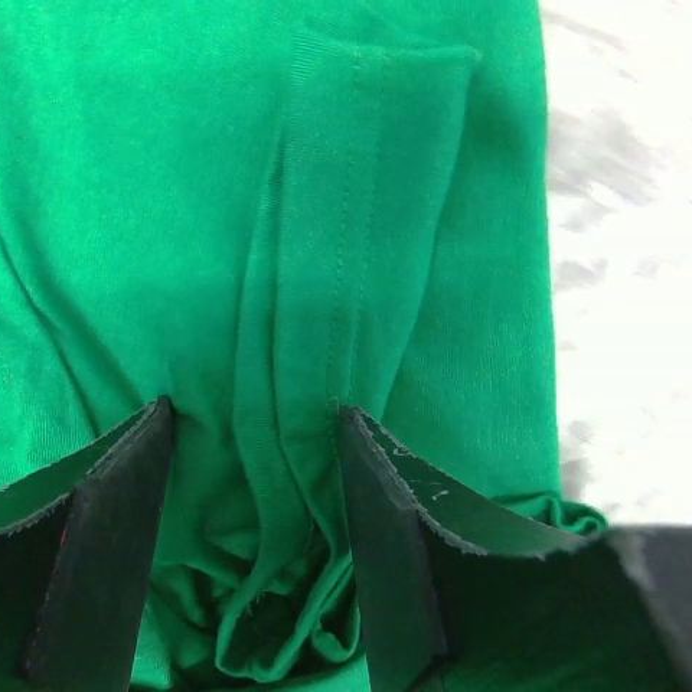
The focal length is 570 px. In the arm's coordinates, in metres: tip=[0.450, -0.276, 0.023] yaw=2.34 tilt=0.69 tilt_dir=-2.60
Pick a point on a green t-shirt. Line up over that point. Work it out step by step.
Green t-shirt: pixel (35, 216)
Going straight down, the gripper lands at: (254, 414)
Error right in the image ≈ -0.054 m
Error up in the image ≈ 0.051 m
Image right, in the arm's axes = (cos(yaw), sin(yaw)) = (cos(2.34), sin(2.34)) = (-0.696, 0.718)
Image up, in the arm's axes = (-sin(yaw), cos(yaw)) = (-0.718, -0.696)
Move = error right × image right + error up × image up = -0.054 × (-0.696, 0.718) + 0.051 × (-0.718, -0.696) = (0.001, -0.074) m
Target = tip + move = (0.450, -0.276) + (0.001, -0.074) = (0.451, -0.350) m
Distance to move = √(0.001² + (-0.074)²) = 0.074 m
Already lined up (within 0.02 m)? 0.074 ≥ 0.02, so no
